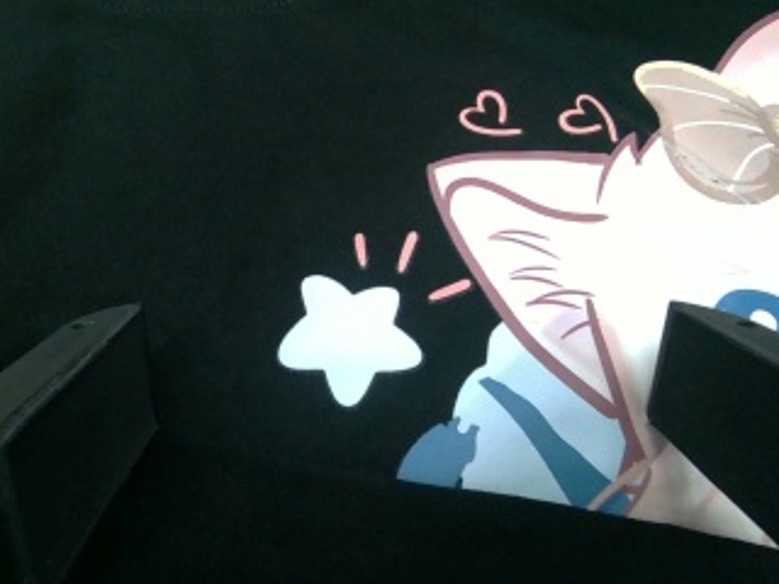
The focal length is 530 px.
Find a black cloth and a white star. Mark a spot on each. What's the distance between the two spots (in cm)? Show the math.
Black cloth: pixel (103, 152), depth ≈ 10.4 cm
White star: pixel (344, 341), depth ≈ 9.2 cm
Difference in the image plane ≈ 6.0 cm
Depth difference = 10.4 - 9.2 = 1.2 cm
Straight-line distance = √(difference in the image plane² + depth difference²) = √(6.0² + 1.2²) = 6.1 cm
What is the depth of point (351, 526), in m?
0.08
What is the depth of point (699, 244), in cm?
10.0
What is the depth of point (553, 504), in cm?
8.2
